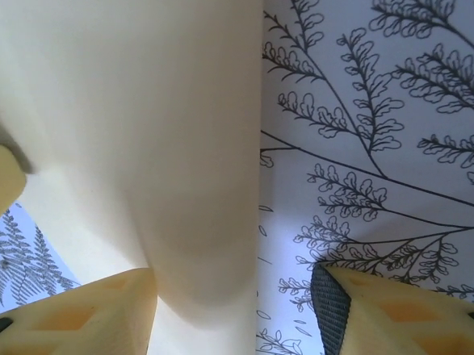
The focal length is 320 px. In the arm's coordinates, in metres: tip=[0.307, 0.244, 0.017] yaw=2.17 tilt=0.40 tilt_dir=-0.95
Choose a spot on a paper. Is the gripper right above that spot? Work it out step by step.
Paper: at (135, 129)
Where the gripper would land: (243, 270)
Error right in the picture ≈ -0.028 m
Error up in the picture ≈ 0.044 m
Picture right, in the arm's axes = (cos(yaw), sin(yaw)) = (cos(2.17), sin(2.17)) = (-0.564, 0.826)
Picture up, in the arm's axes = (-sin(yaw), cos(yaw)) = (-0.826, -0.564)
Move = error right · picture right + error up · picture up = -0.028 · (-0.564, 0.826) + 0.044 · (-0.826, -0.564) = (-0.021, -0.048) m
New position = tip + move = (0.307, 0.244) + (-0.021, -0.048) = (0.286, 0.196) m
Length of the move = √((-0.021)² + (-0.048)²) = 0.052 m
Lined up (within 0.02 m)? 0.052 ≥ 0.02, so no
